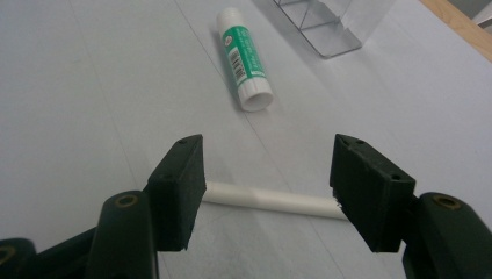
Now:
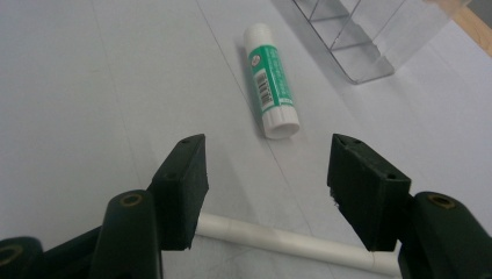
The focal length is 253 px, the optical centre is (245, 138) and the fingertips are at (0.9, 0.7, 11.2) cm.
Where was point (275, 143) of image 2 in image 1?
[252, 115]
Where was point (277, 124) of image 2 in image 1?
[251, 95]
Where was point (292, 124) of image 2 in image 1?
[266, 94]
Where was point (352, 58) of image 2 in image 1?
[321, 36]
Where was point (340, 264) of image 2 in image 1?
[320, 217]
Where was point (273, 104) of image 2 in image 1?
[246, 76]
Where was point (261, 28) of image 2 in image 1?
[232, 11]
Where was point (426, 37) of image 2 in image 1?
[384, 9]
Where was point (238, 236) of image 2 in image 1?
[222, 196]
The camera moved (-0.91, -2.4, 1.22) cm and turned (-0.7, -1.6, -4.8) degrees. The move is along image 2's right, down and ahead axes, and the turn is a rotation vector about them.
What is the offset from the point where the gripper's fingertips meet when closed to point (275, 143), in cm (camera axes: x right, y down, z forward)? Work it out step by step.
In image 1: (252, 115)
Lens distortion: small
Corrected for the turn = (252, 115) rotated by (0.7, 1.6, 4.8) degrees = (261, 113)
Disparity in y = 113 - 143 = -30 px
Pixels from centre = 113 - 138 = -25 px
Depth = (focal length · move down - pixels from centre · move ahead) / disparity = (253 · (-2.4) - (-25) · 1.22) / (-30) = (-607.2 - (-30.5)) / (-30) = -576.7 / (-30) = 19.2 cm
Right of the camera = (x - centre x) · depth / focal length = (275 - 245) · 19.2 / 253 = 2.3 cm
Down from the camera = (y - centre y) · depth / focal length = (143 - 138) · 19.2 / 253 = 0.4 cm
From the fingertips = (right, down, depth) - fingertips = (2.3, 0.4, 19.2) - (0.9, 0.7, 11.2) = (1.4, -0.3, 8.0) cm
Would the fingertips close on that exact spot? no
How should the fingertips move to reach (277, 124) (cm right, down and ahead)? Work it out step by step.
In image 1: (251, 95)
Lens distortion: small
Corrected for the turn = (251, 95) rotated by (0.7, 1.6, 4.8) degrees = (262, 93)
Disparity in y = 93 - 124 = -31 px
Pixels from centre = 93 - 138 = -45 px
Depth = (focal length · move down - pixels from centre · move ahead) / disparity = (253 · (-2.4) - (-45) · 1.22) / (-31) = (-607.2 - (-54.9)) / (-31) = -552.3 / (-31) = 17.8 cm
Right of the camera = (x - centre x) · depth / focal length = (277 - 245) · 17.8 / 253 = 2.3 cm
Down from the camera = (y - centre y) · depth / focal length = (124 - 138) · 17.8 / 253 = -1.0 cm
From the fingertips = (right, down, depth) - fingertips = (2.3, -1.0, 17.8) - (0.9, 0.7, 11.2) = (1.4, -1.7, 6.6) cm
Would the fingertips close on that exact spot? no
